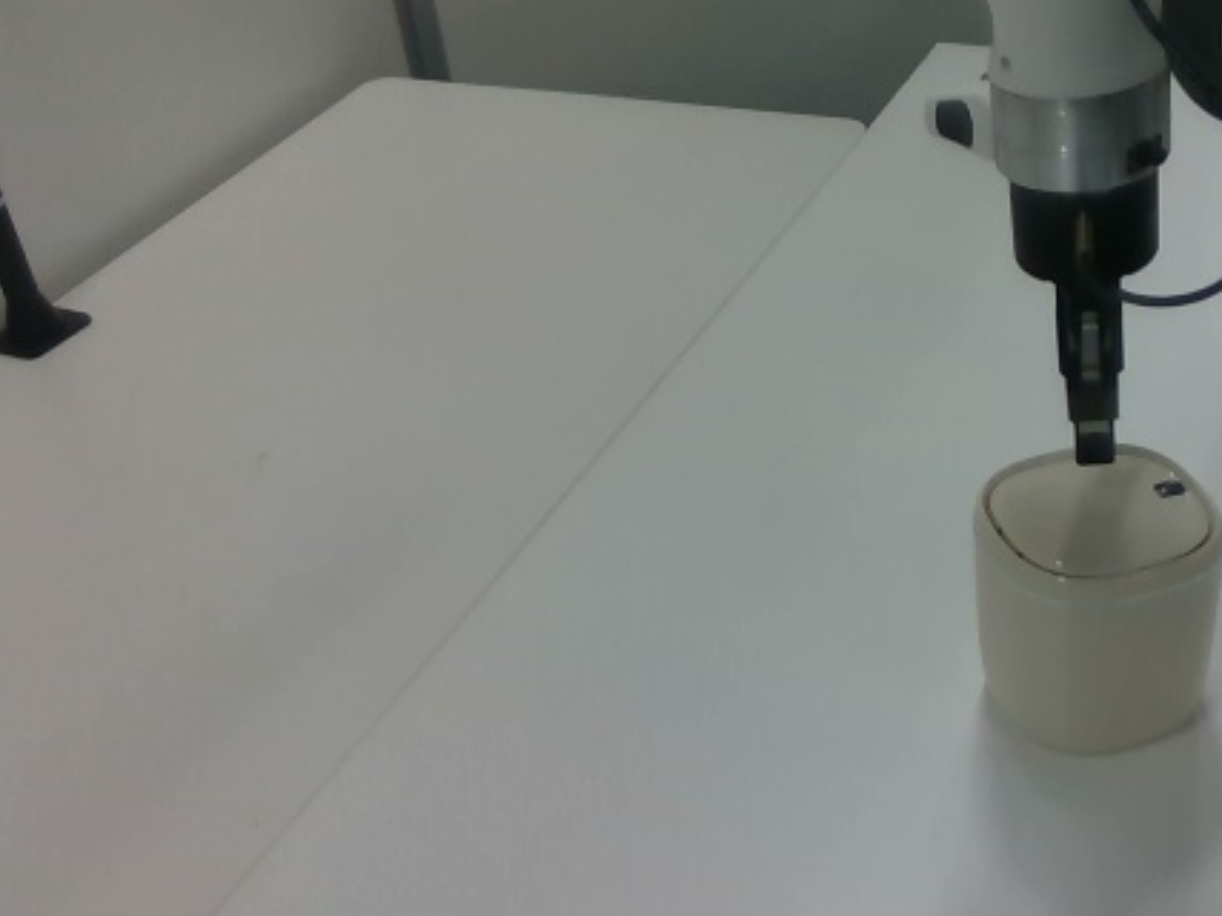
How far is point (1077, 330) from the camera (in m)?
0.882
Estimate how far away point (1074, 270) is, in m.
0.868
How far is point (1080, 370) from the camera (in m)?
0.878
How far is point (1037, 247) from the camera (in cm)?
87.2
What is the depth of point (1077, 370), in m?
0.877
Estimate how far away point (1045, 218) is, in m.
0.858
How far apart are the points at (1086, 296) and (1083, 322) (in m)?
0.015
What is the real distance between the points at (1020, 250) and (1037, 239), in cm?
1.9
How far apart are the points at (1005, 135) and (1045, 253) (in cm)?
6.3
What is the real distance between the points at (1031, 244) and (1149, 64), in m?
0.108
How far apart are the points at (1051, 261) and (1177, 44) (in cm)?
16.5
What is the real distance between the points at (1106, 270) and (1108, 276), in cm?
0.4
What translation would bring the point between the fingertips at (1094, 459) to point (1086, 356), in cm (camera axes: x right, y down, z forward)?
-1.9, -4.9, -9.5
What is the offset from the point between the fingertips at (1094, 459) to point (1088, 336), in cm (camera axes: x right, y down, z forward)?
-1.7, -5.9, -9.3
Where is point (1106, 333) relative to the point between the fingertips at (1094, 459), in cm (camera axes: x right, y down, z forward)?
-0.8, -6.0, -9.3
